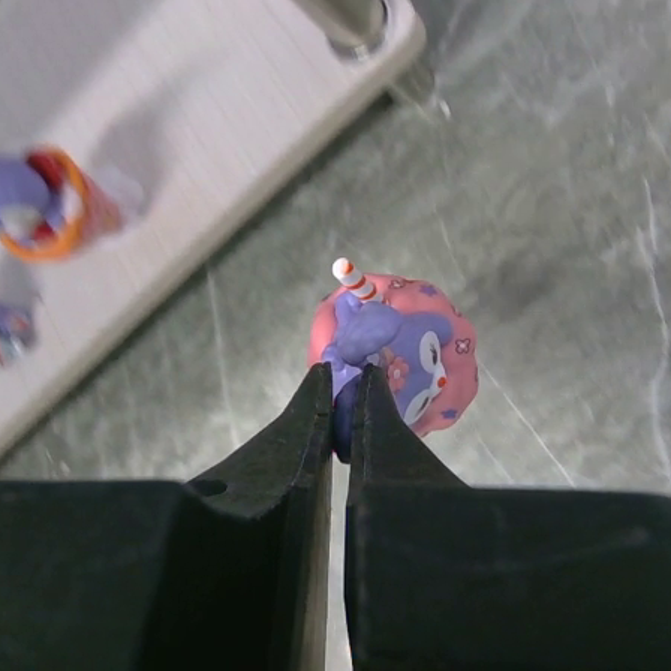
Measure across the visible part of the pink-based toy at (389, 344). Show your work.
Physical span ~ 5.1 cm
Edge pixels: (316, 312), (477, 382)
Span in pixels = sqrt((477 - 316)**2 + (382 - 312)**2) = 176 px
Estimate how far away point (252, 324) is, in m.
0.332
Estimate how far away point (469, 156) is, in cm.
28.6
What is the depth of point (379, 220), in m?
0.303
